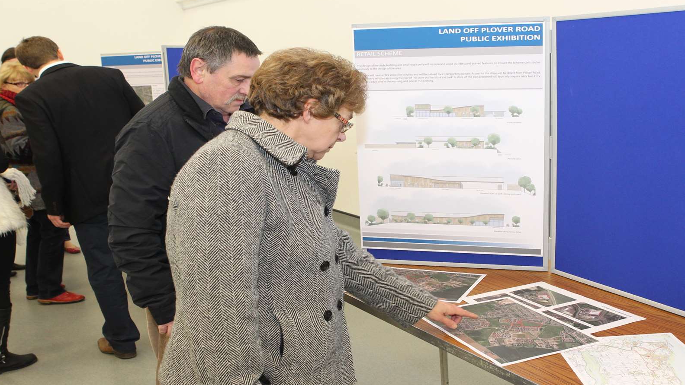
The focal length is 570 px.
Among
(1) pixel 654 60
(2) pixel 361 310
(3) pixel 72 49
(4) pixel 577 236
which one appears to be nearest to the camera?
(1) pixel 654 60

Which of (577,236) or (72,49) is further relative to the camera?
(72,49)

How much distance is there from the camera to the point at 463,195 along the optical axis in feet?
6.98

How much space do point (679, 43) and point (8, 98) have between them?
3.94m

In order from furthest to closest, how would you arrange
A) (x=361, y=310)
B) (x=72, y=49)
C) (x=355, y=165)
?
(x=72, y=49) → (x=355, y=165) → (x=361, y=310)

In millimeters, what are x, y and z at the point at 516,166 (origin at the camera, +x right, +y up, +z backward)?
(624, 95, -2031)

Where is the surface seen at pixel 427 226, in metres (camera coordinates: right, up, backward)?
(0.33, -0.13, -2.20)

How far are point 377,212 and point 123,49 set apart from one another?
6705 millimetres

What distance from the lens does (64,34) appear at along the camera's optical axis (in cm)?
741

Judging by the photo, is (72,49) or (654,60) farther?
(72,49)

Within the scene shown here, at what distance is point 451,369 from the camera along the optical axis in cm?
294

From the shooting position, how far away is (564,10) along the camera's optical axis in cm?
324

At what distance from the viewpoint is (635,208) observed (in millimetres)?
1737

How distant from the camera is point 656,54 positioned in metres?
1.60

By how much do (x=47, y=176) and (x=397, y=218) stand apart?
1.87 m

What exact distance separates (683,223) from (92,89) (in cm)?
274

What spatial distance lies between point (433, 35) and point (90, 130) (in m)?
1.90

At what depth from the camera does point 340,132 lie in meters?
1.32

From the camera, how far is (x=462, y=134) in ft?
6.85

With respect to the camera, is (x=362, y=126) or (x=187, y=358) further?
(x=362, y=126)

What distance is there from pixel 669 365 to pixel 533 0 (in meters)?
2.63

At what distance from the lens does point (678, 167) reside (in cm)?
159

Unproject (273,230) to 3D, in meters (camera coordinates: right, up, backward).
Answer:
(-0.14, -0.08, -1.18)
